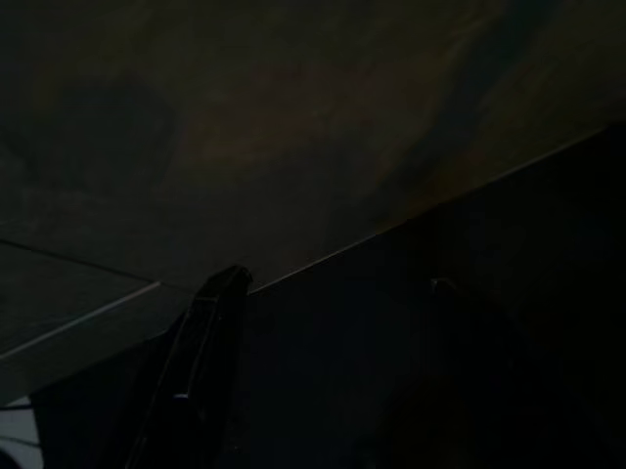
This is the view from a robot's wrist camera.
**what depth is the point at (82, 193) at
Use metres.**
0.236m

**Find the depth of the point at (177, 209). Use metres.**
0.297m

**Estimate how far the point at (166, 226) lies from the point at (177, 209) in the physical scene. Use metres.**
0.026m

**Range to the point at (416, 49) (metres)?**
0.241m

**Tell me the depth offset from the point at (138, 179) to the point at (166, 226). Use metres.**
0.071m

**What's the extra depth of the point at (263, 202) beyond the point at (323, 38) (metres)?**
0.146m

**What's the 3D distance the point at (263, 202) to the point at (138, 179) (metres)?**
0.120m

